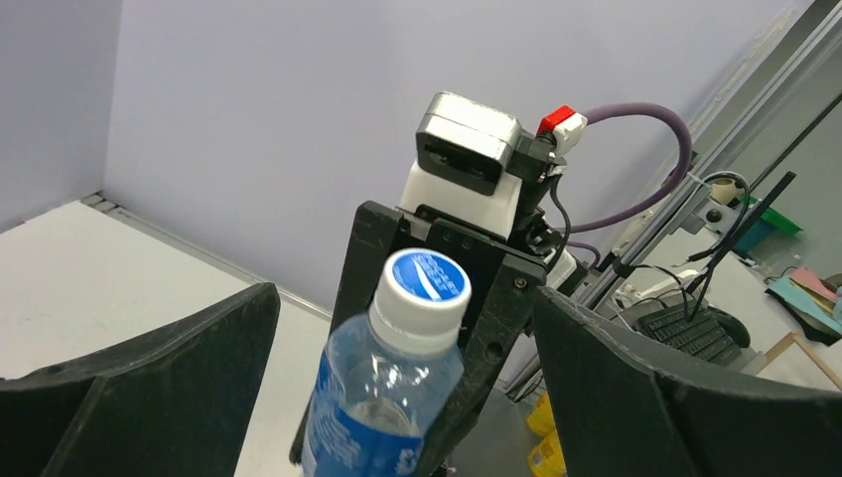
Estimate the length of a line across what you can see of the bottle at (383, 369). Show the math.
Actual size ≈ 4.8 cm
Edge pixels: (328, 342), (446, 401)
Size in the image = √((446 - 328)² + (401 - 342)²) = 132 px
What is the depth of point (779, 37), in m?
0.69
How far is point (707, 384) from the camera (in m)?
0.07
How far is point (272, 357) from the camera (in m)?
0.79
